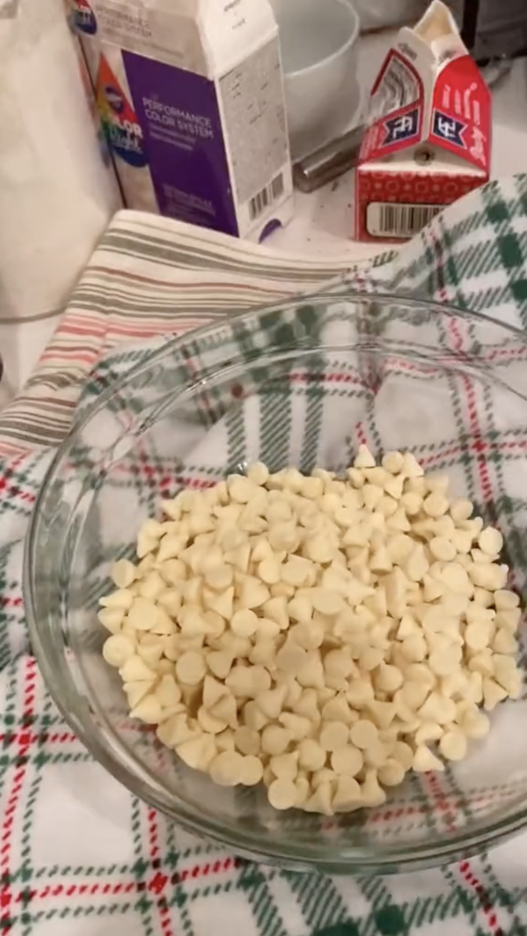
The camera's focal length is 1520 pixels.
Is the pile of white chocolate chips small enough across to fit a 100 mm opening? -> no
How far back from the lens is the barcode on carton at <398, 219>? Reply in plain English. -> 778 mm from the camera.
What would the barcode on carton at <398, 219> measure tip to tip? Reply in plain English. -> around 38 mm
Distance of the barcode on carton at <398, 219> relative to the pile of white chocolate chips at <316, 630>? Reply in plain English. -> That's roughly 252 mm.
